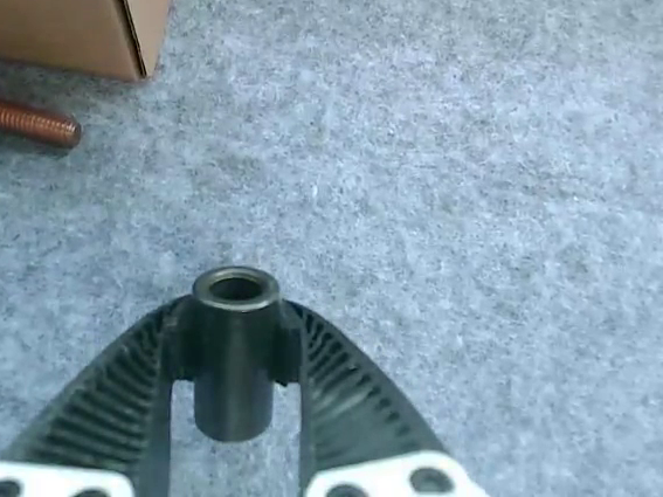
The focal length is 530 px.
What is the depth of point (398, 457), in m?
0.079
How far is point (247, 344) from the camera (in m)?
0.108
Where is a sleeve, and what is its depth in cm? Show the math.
Location: (232, 364)
Edge pixels: (236, 267), (236, 441)
Size in the image = 441 - 267 = 174 px
Actual size ~ 3.7 cm
Distance from the camera = focal length * actual size / size in the image = 530 * 3.7 / 174 = 11.3 cm
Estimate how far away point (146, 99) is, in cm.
16.8
